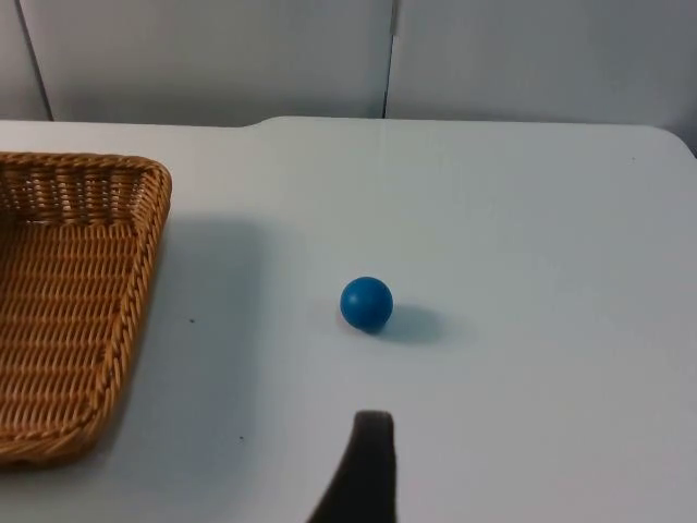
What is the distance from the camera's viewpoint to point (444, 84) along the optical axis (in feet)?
2.637

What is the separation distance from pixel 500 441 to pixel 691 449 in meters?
0.138

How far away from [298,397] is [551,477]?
0.187 m

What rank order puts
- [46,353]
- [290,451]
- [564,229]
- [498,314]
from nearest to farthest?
[290,451] → [46,353] → [498,314] → [564,229]

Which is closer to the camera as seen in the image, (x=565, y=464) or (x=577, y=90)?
(x=565, y=464)

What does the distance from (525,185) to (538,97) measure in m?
0.165

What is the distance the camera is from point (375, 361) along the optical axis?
0.528 m

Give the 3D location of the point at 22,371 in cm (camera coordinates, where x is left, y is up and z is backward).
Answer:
(23.9, -6.7, -49.3)

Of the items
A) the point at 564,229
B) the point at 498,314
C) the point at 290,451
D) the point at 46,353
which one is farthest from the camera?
the point at 564,229

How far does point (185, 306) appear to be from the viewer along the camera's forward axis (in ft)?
1.836

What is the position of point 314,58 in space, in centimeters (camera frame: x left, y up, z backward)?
(3.9, 25.9, -77.7)

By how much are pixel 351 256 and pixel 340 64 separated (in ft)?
0.935

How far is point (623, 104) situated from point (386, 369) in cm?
52.2

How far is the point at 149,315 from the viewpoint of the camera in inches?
21.67

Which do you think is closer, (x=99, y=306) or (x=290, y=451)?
(x=290, y=451)

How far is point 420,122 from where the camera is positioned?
800mm

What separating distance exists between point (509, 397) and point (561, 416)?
40 mm

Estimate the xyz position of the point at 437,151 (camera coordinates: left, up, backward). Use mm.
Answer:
(-102, 147, -756)

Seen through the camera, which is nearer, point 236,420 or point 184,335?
point 236,420

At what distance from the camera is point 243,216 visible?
0.653m

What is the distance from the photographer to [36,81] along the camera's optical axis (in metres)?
0.787

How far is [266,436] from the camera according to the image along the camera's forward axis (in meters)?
0.472

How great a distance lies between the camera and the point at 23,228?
0.607 metres
